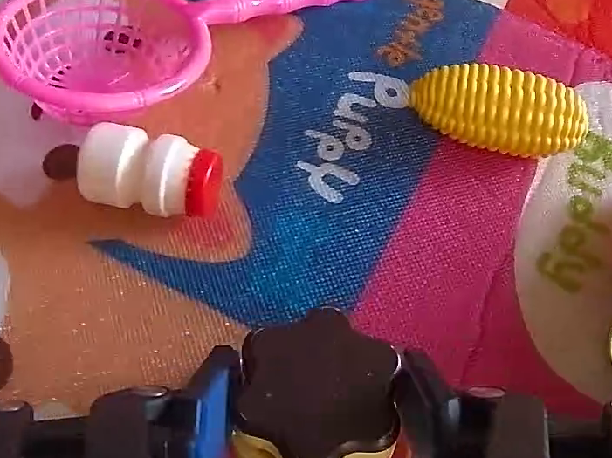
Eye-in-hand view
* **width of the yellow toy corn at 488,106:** 2.9 centimetres.
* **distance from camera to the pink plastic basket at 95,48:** 24.3 centimetres.
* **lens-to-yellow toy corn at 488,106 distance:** 21.8 centimetres.
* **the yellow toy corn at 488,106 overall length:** 6.5 centimetres.
